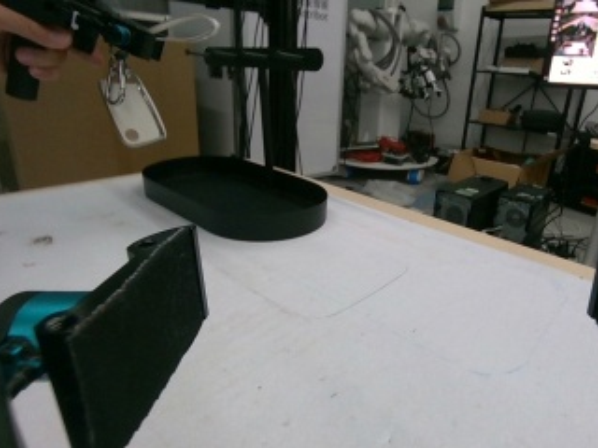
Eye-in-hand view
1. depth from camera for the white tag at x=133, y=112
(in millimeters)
Its depth is about 380 millimeters.
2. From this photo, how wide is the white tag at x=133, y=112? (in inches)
1.6 inches, roughly.
